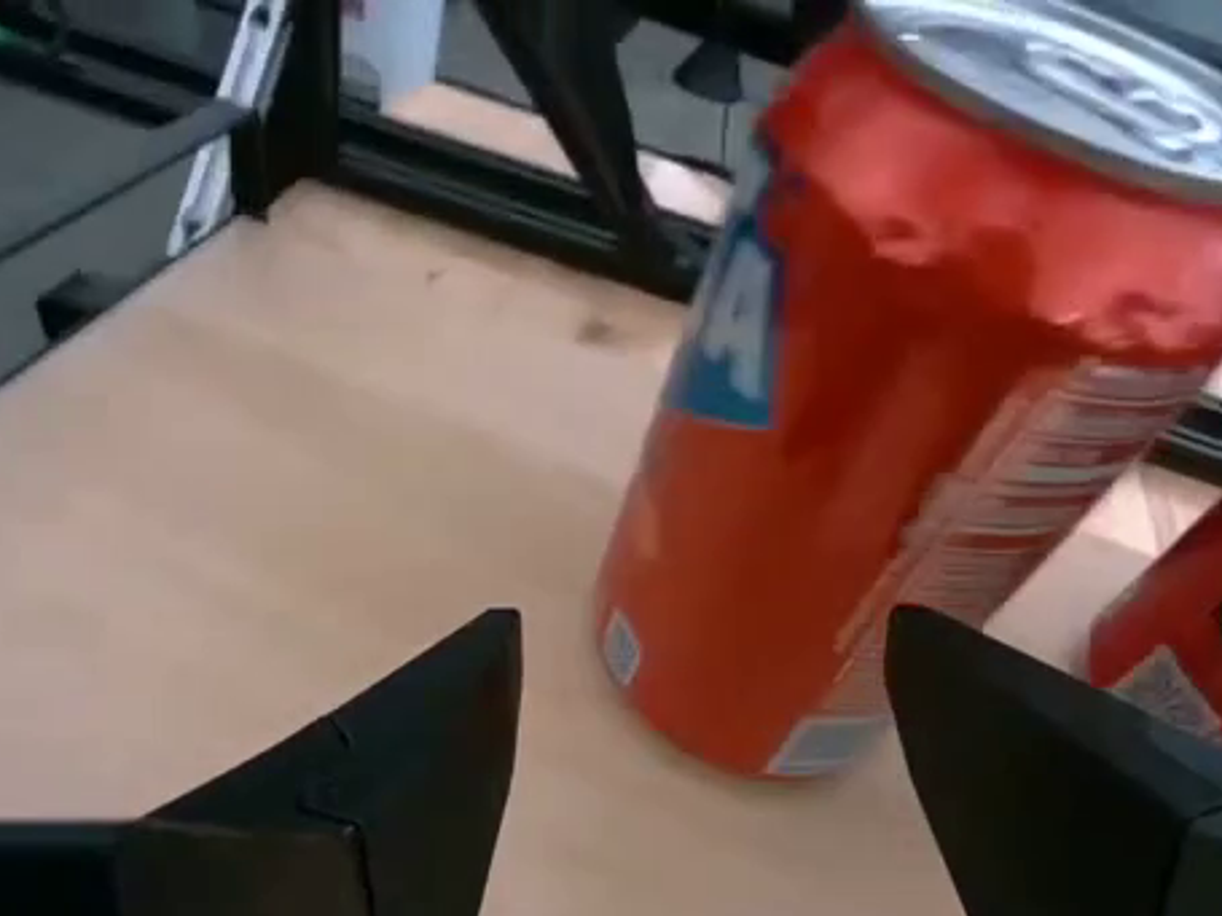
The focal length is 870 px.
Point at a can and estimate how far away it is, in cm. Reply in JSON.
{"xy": [935, 404], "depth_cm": 10.1}
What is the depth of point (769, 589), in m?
0.129
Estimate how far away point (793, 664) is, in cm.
13.7
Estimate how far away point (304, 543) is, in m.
0.177
